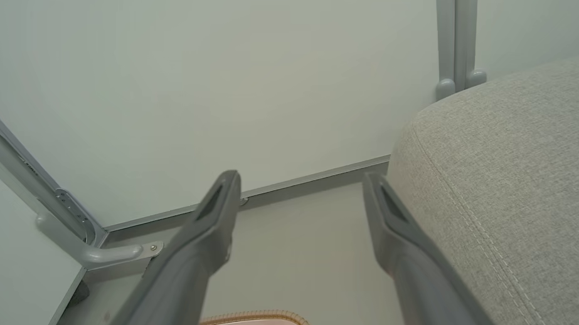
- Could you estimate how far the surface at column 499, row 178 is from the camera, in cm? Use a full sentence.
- From the lens, the surface at column 499, row 178 is about 27.1 cm away.
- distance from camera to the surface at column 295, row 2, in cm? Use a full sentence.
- The camera sees the surface at column 295, row 2 at a depth of 56.7 cm.
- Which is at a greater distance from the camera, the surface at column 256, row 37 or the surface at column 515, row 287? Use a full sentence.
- Of the pair the surface at column 256, row 37 and the surface at column 515, row 287, the one farther out is the surface at column 256, row 37.
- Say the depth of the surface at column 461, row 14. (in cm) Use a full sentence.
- The surface at column 461, row 14 has a depth from the camera of 58.5 cm.
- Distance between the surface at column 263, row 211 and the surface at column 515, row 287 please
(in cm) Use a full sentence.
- The straight-line distance between the surface at column 263, row 211 and the surface at column 515, row 287 is 68.3 cm.
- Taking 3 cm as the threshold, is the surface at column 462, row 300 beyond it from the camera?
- Yes
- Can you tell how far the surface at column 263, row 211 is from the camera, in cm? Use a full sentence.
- Looking through the camera, the surface at column 263, row 211 is about 85.5 cm away.
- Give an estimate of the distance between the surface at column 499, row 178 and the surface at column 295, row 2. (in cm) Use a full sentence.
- Measured in 3D, the distance from the surface at column 499, row 178 to the surface at column 295, row 2 is 46.6 cm.
